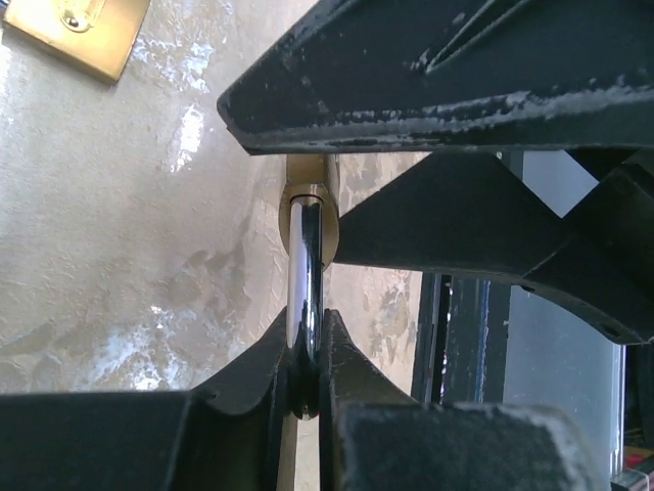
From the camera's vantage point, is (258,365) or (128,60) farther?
(128,60)

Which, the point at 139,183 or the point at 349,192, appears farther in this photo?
the point at 349,192

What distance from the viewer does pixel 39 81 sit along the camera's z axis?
178mm

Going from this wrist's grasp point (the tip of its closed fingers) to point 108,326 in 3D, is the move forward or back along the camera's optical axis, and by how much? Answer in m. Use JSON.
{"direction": "forward", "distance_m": 0.046}

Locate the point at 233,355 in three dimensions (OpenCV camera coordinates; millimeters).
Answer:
(-60, 64, 237)

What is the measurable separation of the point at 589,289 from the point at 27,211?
23.0 cm

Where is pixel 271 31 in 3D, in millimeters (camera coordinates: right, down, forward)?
(-41, -142, 259)

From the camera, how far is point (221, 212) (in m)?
0.234

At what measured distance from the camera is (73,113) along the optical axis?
0.611 feet

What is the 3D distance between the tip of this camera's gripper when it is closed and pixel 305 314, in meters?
0.058

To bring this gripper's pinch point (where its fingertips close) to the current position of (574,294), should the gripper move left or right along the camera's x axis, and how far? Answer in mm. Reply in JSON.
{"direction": "right", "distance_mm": 92}

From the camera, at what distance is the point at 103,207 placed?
0.194 m

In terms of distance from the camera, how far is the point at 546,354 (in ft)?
1.664

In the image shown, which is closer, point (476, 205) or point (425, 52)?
point (425, 52)

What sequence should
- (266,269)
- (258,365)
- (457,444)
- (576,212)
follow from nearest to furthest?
(457,444) → (258,365) → (576,212) → (266,269)

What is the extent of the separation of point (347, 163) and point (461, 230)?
6.54 inches

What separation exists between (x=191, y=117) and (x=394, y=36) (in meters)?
0.185

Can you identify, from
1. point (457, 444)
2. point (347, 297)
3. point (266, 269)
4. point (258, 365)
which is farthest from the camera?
point (347, 297)

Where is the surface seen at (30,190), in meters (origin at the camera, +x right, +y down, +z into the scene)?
(-0.135, -0.026, 0.175)

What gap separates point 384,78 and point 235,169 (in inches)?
7.42

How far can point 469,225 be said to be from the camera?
0.491 feet

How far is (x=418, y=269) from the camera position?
0.151m

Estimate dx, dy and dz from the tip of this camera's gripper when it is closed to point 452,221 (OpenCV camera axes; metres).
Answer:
(0.053, -0.035, 0.003)

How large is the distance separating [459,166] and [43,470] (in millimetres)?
154

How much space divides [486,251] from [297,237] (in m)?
0.084

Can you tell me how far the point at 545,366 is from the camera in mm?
504

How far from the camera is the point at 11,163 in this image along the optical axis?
171 mm
